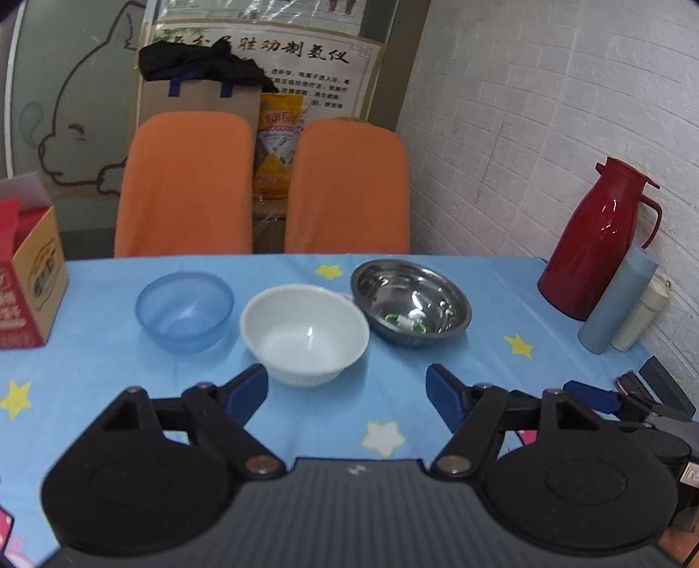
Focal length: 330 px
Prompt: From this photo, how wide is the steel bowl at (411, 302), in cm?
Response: 13.4cm

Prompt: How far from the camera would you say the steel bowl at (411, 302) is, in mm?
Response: 397mm

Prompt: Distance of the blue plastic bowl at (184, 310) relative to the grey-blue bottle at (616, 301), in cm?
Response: 57.9cm

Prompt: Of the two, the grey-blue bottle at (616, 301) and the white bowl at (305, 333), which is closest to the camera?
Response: The white bowl

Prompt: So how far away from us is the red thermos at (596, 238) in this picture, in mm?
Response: 441mm

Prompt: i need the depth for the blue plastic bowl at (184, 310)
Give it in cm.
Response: 31.7cm

